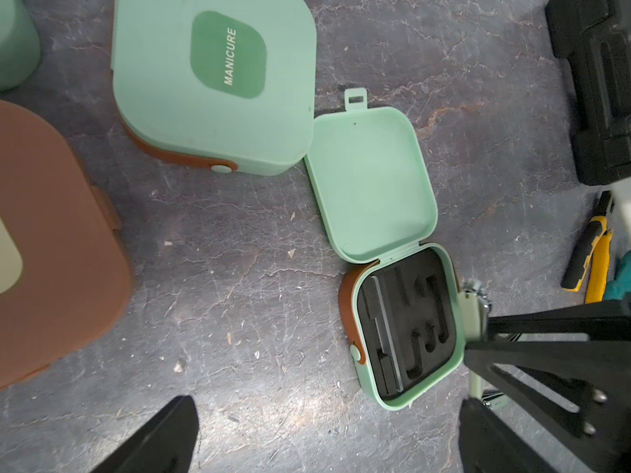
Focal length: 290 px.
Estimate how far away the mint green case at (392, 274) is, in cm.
21.7
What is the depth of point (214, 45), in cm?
16.0
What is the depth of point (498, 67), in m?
0.324
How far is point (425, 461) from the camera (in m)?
0.260
